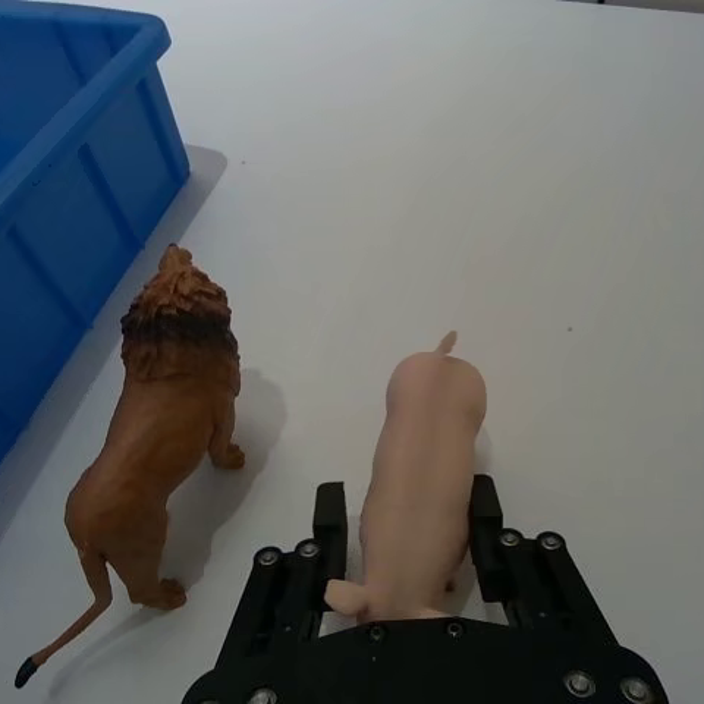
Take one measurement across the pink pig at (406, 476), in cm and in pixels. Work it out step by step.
Real size ≈ 2.8 cm
Edges: (372, 466), (470, 495)
Apparent size = √((470 - 372)² + (495 - 466)²) = 102 px
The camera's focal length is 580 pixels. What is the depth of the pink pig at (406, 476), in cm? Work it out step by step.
Distance from the camera = focal length · real size / apparent size = 580 · 2.8 / 102 = 15.9 cm
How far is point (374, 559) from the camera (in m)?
0.15
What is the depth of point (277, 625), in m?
0.12
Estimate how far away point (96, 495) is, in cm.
14.2
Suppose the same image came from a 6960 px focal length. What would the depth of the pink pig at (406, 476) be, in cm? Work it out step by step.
Distance from the camera = focal length · real size / apparent size = 6960 · 2.8 / 102 = 191.1 cm
